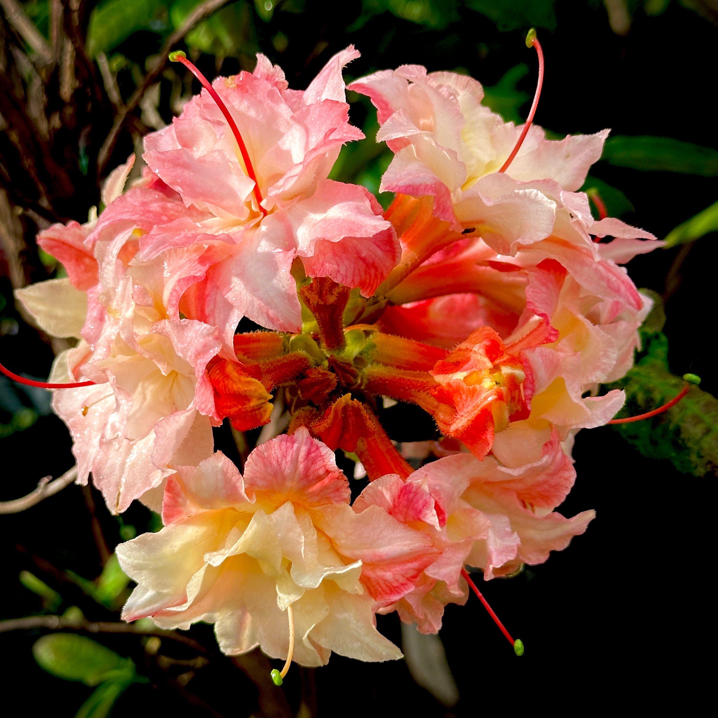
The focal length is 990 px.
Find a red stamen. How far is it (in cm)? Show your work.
Position in the image: (227, 118)
Endpoints: (179, 50), (266, 215)
Size in the image = √((266 - 179)² + (215 - 50)²) = 187 px
True size ≈ 3.2 cm
Distance from the camera = focal length · true size / size in the image = 990 · 3.2 / 187 = 16.9 cm
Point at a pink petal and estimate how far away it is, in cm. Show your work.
Position in the image: (379, 548)
Endpoints: (323, 508), (418, 577)
Size in the image = √((418 - 323)² + (577 - 508)²) = 117 px
True size ≈ 2.0 cm
Distance from the camera = focal length · true size / size in the image = 990 · 2.0 / 117 = 16.9 cm
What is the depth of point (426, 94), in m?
0.18
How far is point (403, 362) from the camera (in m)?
0.20
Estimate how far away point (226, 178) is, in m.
0.17
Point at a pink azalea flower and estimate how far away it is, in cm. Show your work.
Position in the image: (274, 556)
Endpoints: (121, 545), (421, 571)
Size in the image = √((421 - 121)² + (571 - 545)²) = 301 px
True size ≈ 5.1 cm
Distance from the camera = focal length · true size / size in the image = 990 · 5.1 / 301 = 16.8 cm
